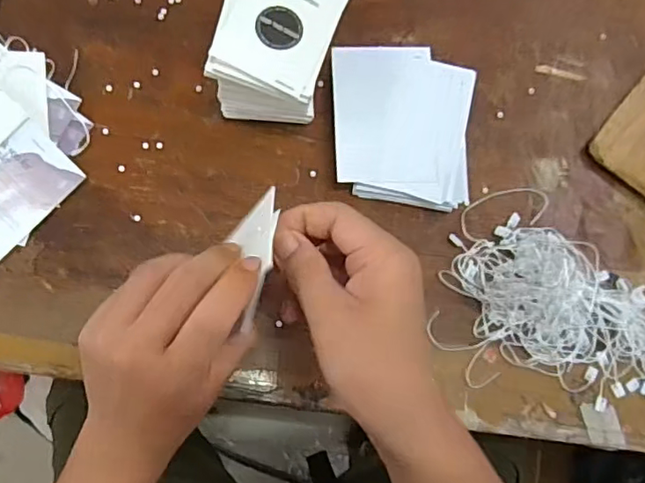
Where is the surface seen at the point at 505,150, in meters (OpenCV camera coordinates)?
(0.129, -0.062, 0.452)

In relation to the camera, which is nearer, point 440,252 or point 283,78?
point 283,78

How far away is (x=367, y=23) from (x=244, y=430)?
80.4cm

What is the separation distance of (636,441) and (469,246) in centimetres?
17.5

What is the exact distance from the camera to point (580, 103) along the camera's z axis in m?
0.474

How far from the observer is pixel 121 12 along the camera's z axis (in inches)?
16.57

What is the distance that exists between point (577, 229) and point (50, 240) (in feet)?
1.218

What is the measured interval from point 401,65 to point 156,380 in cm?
29.0

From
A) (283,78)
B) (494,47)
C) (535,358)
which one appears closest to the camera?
(283,78)

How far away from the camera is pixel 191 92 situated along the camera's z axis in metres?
0.411

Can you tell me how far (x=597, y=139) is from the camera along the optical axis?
465 mm

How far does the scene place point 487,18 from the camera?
0.480 metres

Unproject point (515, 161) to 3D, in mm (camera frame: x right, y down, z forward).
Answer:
(136, -54, 451)

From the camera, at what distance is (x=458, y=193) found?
42.3cm

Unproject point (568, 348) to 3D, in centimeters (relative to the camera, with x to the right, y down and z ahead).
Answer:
(16.6, 7.7, 41.1)

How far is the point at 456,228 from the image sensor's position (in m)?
0.419

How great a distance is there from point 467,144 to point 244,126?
16.4cm

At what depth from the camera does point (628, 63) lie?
49.1 centimetres

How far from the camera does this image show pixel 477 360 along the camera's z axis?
39.8cm

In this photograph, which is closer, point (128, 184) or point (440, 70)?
point (128, 184)

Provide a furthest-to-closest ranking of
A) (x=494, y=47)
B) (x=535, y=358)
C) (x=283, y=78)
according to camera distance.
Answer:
(x=494, y=47) > (x=535, y=358) > (x=283, y=78)

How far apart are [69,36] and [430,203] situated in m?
0.282

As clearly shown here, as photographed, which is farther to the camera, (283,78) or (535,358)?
(535,358)
